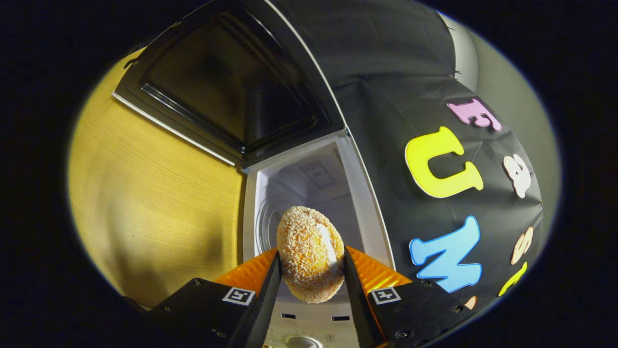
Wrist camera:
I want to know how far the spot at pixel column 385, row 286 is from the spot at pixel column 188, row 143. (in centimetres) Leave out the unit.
32.4
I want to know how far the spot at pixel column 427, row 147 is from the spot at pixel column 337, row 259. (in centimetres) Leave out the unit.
62.1
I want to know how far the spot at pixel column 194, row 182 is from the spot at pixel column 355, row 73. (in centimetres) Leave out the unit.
91.9
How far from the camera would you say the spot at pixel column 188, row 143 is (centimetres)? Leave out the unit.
22.2
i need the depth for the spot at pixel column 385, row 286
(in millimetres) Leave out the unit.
67
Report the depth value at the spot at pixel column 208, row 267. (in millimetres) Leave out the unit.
167
